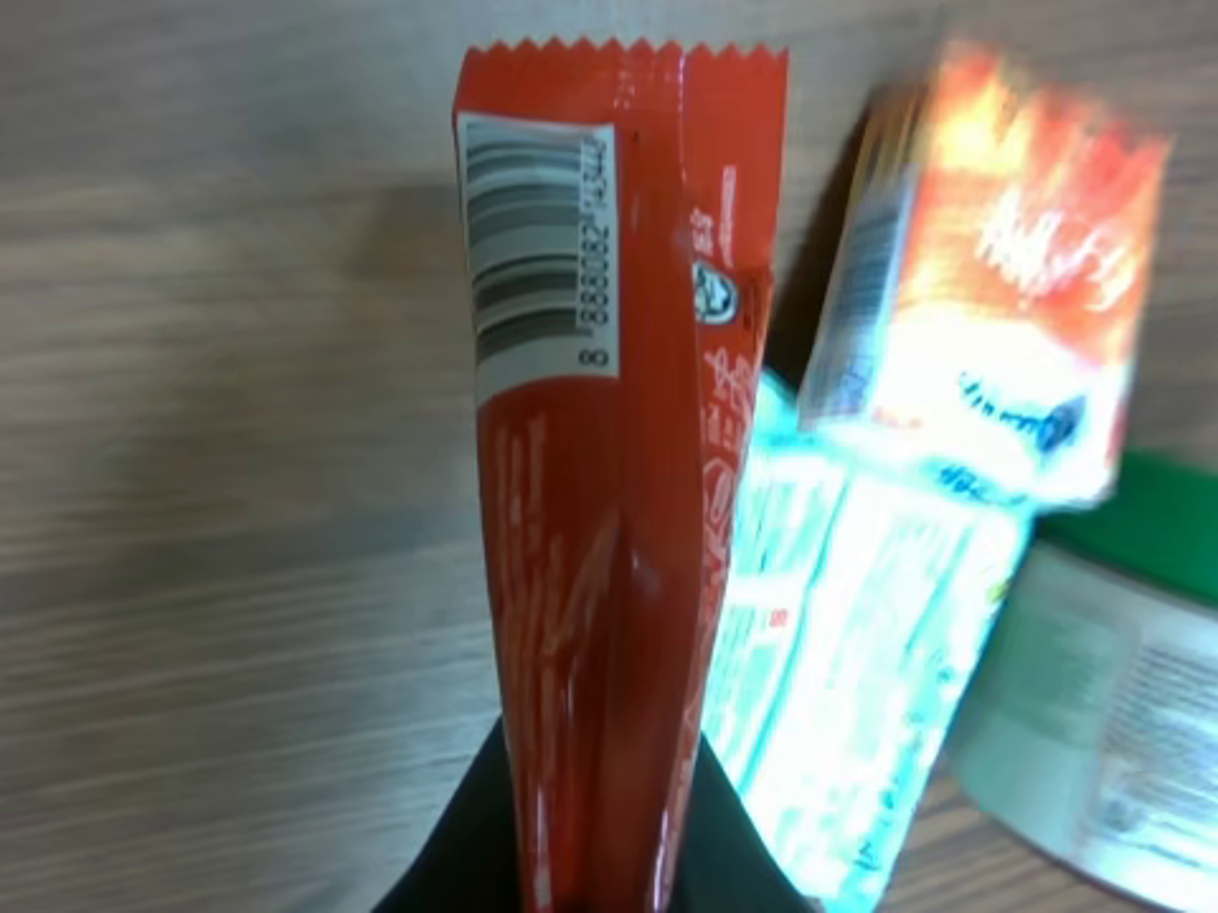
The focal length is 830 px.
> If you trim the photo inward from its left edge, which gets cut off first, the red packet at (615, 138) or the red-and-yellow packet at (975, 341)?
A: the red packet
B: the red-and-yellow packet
A
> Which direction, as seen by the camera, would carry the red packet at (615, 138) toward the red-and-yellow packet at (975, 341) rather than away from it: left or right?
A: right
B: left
A
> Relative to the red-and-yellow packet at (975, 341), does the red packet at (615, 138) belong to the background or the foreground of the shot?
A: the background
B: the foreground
B
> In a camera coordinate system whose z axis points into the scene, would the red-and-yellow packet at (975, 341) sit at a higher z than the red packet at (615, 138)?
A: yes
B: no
A
